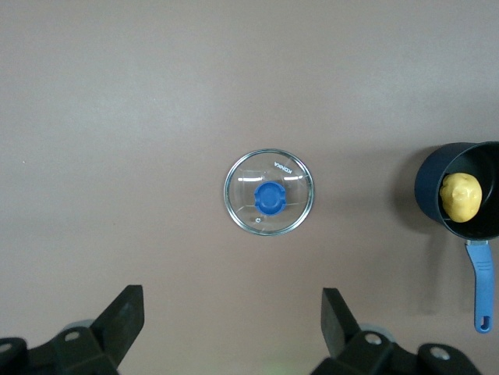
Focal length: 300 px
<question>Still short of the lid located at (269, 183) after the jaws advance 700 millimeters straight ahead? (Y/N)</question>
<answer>N.</answer>
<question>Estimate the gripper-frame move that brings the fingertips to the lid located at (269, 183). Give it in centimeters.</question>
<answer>Right: 4.0 centimeters / up: 4.2 centimeters / forward: 36.8 centimeters.</answer>
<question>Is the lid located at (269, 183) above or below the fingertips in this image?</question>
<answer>Above.</answer>
